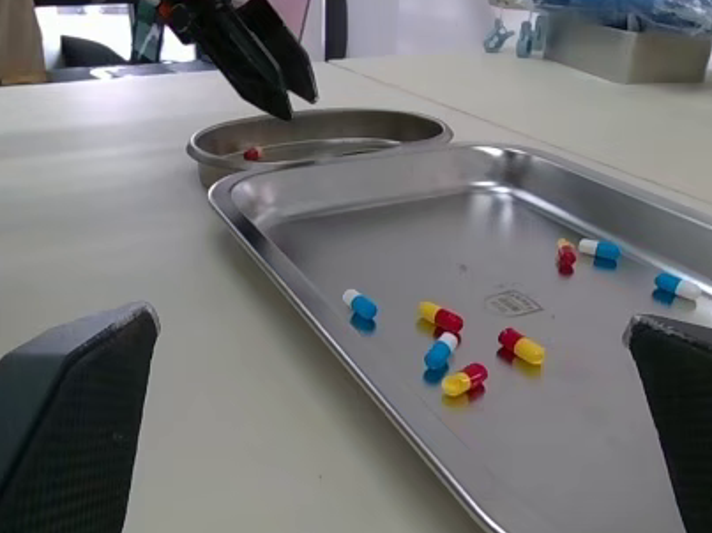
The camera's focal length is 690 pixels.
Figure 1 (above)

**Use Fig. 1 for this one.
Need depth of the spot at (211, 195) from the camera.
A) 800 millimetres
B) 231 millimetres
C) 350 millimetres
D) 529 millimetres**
C

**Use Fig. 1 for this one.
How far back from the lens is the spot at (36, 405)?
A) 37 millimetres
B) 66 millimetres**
B

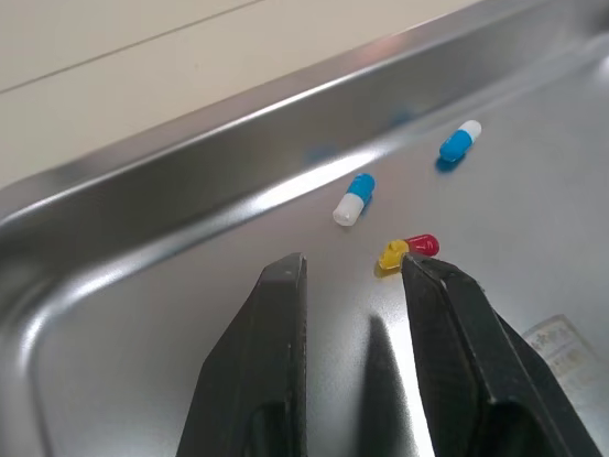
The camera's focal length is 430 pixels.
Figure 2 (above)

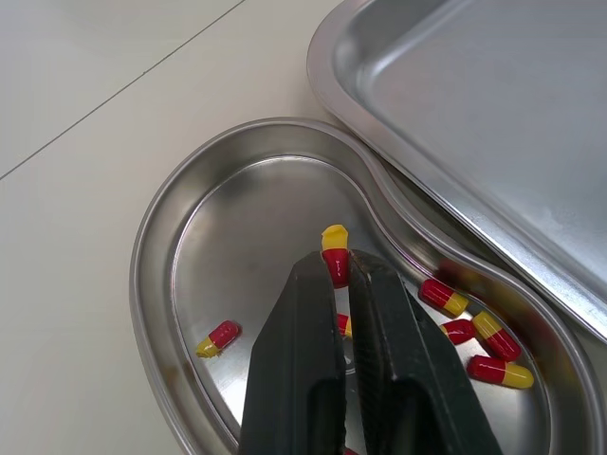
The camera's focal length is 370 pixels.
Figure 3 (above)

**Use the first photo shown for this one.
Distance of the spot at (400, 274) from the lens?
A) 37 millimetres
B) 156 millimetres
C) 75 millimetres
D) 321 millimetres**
D

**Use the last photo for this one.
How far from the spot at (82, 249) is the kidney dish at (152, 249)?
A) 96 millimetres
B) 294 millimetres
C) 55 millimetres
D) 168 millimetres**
C

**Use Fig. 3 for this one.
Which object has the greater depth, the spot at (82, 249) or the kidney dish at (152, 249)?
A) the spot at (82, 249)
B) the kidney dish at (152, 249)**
A

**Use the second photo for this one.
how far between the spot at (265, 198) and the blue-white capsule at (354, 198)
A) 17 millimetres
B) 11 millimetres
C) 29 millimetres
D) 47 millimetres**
C

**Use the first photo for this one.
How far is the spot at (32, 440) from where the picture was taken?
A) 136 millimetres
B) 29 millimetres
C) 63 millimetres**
C

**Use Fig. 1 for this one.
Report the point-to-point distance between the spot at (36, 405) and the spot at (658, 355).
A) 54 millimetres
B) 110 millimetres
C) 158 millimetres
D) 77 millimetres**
D

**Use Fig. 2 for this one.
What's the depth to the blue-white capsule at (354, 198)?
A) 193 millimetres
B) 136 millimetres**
B

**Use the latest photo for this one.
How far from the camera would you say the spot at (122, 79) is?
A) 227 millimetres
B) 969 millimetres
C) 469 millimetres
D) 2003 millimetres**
A

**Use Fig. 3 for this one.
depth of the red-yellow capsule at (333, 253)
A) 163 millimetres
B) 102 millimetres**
B

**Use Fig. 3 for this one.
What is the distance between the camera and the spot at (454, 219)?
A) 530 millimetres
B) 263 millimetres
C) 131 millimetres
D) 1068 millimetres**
C

